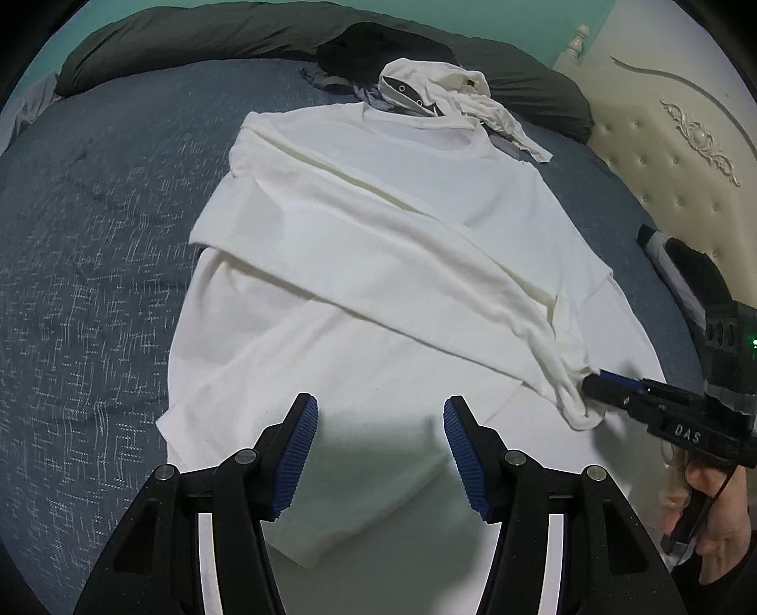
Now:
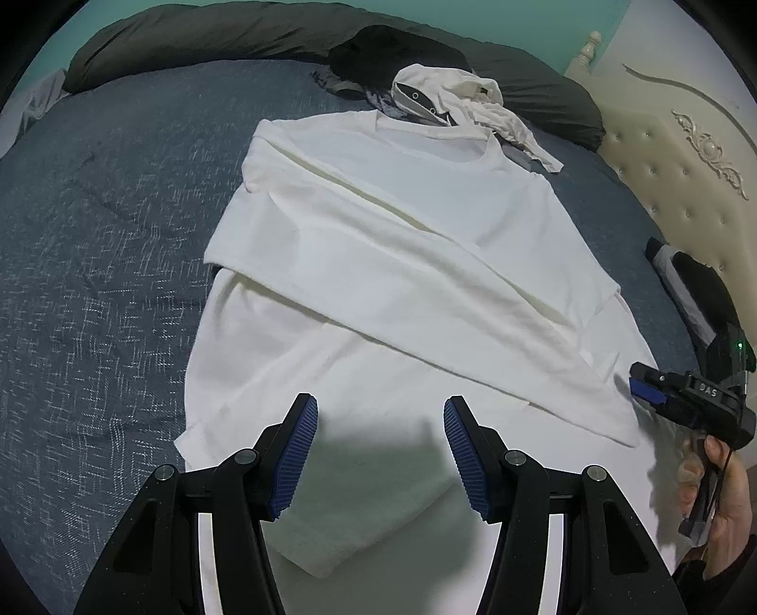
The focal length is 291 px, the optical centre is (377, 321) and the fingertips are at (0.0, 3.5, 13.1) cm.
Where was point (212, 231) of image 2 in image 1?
[198, 215]
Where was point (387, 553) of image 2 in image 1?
[377, 544]
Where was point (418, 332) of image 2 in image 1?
[404, 309]
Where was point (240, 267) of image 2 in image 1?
[224, 245]
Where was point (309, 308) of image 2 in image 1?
[293, 284]
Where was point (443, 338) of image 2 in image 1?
[431, 314]
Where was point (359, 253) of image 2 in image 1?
[344, 232]
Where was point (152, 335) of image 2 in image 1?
[138, 318]
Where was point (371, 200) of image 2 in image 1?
[356, 183]
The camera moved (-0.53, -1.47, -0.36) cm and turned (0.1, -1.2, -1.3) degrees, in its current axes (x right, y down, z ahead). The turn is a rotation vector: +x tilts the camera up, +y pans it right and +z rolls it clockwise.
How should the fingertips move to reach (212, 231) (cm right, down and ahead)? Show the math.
Same point in image 1: (198, 215)
Lens distortion: too large to triangulate
Depth ≈ 18.8 cm
Right of the camera ≈ -12.6 cm
Down from the camera ≈ -6.8 cm
From the fingertips = (right, down, depth) − fingertips = (-12.6, -6.8, 18.8) − (0.0, 3.5, 13.1) = (-12.6, -10.3, 5.7) cm
Is that point where the fingertips would close? no
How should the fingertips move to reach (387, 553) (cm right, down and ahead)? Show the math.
Same point in image 1: (377, 544)
Lens distortion: too large to triangulate
Depth ≈ 12.1 cm
Right of the camera ≈ 0.5 cm
Down from the camera ≈ 12.7 cm
From the fingertips = (right, down, depth) − fingertips = (0.5, 12.7, 12.1) − (0.0, 3.5, 13.1) = (0.5, 9.2, -1.0) cm
Is that point where the fingertips would close? no
